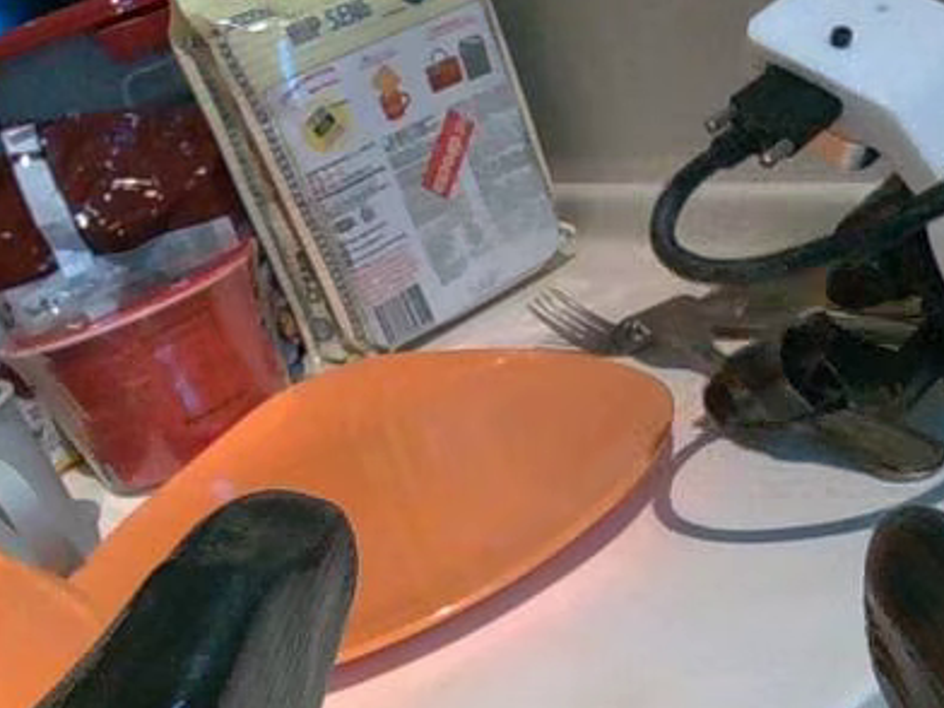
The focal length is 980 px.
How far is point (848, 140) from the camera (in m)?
0.232
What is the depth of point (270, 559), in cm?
8.1
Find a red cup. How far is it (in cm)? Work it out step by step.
Pixel: (145, 386)
Edge pixels: (59, 422), (270, 334)
Size in pixels = √((270 − 59)² + (422 − 334)²) = 229 px
Physical size ≈ 10.1 cm
Depth = focal length × physical size / size in pixels = 980 × 10.1 / 229 = 43.2 cm
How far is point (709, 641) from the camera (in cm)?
23.5
